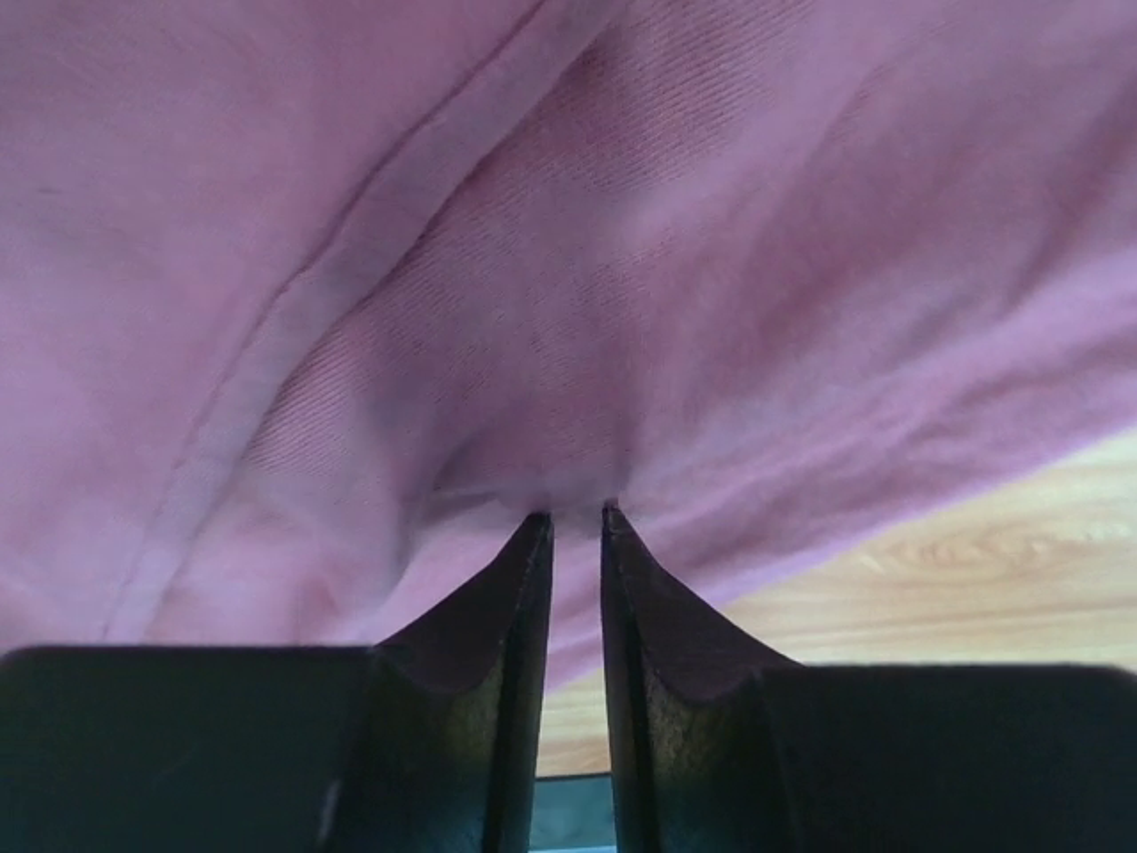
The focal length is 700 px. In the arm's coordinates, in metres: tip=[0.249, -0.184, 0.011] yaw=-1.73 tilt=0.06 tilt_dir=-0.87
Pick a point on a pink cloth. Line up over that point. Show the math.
Pink cloth: at (373, 279)
Going straight down, the gripper lands at: (575, 526)
Offset right in the image ≈ -0.029 m
Offset up in the image ≈ 0.064 m
Image right, in the arm's axes = (cos(yaw), sin(yaw)) = (cos(-1.73), sin(-1.73)) = (-0.159, -0.987)
Image up, in the arm's axes = (-sin(yaw), cos(yaw)) = (0.987, -0.159)
Move = offset right · image right + offset up · image up = -0.029 · (-0.159, -0.987) + 0.064 · (0.987, -0.159) = (0.068, 0.018) m
Target = tip + move = (0.249, -0.184) + (0.068, 0.018) = (0.317, -0.166) m
Distance to move = √(0.068² + 0.018²) = 0.070 m
Lined up already (within 0.02 m)? 0.070 ≥ 0.02, so no
